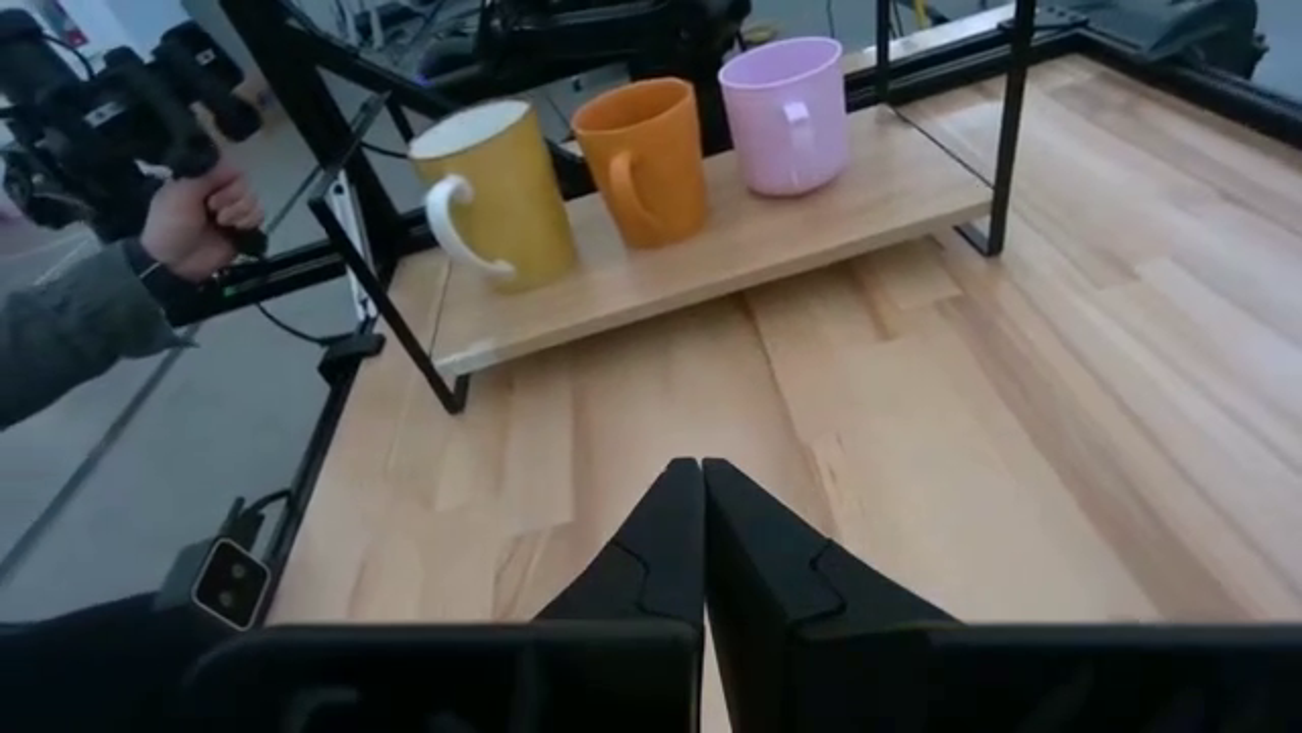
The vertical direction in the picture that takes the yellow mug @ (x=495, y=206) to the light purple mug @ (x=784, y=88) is up.
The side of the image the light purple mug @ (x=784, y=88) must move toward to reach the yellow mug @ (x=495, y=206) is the left.
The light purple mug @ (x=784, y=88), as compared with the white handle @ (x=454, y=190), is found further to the right in the image.
